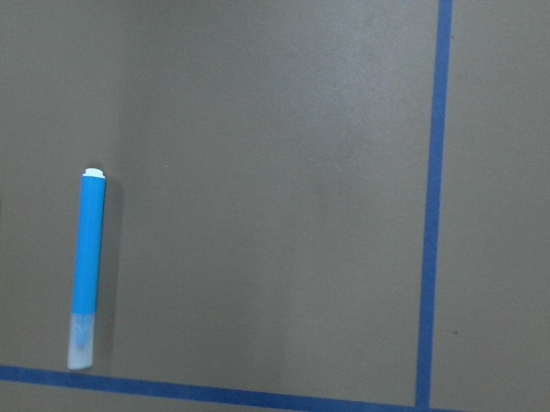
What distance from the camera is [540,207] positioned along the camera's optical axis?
283mm

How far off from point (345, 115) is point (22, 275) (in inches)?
10.09

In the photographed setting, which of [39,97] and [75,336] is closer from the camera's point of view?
[75,336]

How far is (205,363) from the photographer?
27.3cm

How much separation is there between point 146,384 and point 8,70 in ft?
0.817

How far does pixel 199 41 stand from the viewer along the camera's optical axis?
0.295m

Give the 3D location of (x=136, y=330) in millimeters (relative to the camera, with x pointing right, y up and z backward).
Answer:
(-96, -87, -275)

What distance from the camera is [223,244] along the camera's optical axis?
0.920 ft

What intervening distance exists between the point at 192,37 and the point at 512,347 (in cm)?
31.9

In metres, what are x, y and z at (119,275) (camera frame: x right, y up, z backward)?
(-0.110, -0.050, -0.278)

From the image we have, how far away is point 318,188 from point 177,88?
126mm

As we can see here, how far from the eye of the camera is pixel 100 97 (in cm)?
29.0

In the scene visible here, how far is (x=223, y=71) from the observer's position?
0.292 meters

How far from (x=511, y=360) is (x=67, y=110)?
36.3 cm

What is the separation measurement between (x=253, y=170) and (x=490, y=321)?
0.197 meters

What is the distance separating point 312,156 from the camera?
0.940 ft

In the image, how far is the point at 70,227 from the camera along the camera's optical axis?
281 mm

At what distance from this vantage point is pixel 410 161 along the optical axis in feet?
0.939

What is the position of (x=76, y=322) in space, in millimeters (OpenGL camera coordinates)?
(-133, -79, -265)
